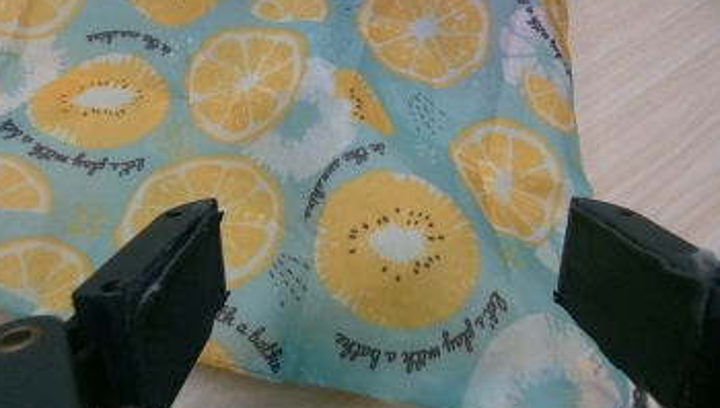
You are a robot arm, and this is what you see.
Input: how far away is the surface at 233,382 from the camera in this shot
(A) 14.7 centimeters
(B) 30.8 centimeters
(C) 64.5 centimeters
(D) 7.0 centimeters
Output: A
Input: Taking depth into account, what's the distance between the surface at 105,71 and the surface at 297,384?
(A) 14.7 centimeters
(B) 6.8 centimeters
Output: A
Input: Say whether the surface at 62,36 is located less than 33 centimeters from the camera that shot this.
(A) No
(B) Yes
Output: B
Input: What is the distance between the surface at 62,36 and the surface at 66,264, measured point to point?
(A) 9.9 centimeters
(B) 14.0 centimeters
Output: A
